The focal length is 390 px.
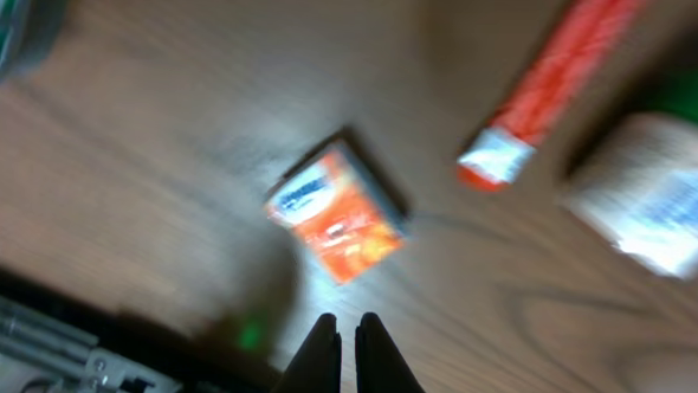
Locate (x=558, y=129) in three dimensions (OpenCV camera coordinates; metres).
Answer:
(0.120, -0.038, 0.218)

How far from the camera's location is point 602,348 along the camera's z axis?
27.1 cm

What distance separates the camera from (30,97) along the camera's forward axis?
0.772 feet

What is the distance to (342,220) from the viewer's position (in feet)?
0.70

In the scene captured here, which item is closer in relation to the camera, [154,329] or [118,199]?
[118,199]

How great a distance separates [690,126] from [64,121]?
0.34 m

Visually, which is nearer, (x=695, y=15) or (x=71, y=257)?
(x=695, y=15)

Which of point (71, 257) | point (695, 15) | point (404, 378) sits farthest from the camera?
point (71, 257)

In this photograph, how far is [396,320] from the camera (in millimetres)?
276

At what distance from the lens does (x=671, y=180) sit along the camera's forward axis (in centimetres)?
16.6

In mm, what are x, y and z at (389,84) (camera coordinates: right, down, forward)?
(23, -63, 217)

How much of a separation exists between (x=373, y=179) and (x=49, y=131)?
0.688 ft

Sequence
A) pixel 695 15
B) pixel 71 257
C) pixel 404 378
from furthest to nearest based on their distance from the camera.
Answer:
pixel 71 257
pixel 695 15
pixel 404 378

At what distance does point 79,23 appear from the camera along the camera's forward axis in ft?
0.71

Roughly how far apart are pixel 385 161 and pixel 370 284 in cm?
8.9

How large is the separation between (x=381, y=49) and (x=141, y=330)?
27.5 cm

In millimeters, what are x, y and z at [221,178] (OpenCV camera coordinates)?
(-81, -12, 246)

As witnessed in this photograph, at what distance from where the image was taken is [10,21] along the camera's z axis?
0.18m

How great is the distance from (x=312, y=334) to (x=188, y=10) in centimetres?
20.1

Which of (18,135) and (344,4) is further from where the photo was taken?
(18,135)

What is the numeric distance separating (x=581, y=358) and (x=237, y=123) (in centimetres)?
28.8

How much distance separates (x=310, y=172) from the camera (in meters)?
0.21

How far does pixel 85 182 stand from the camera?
254mm
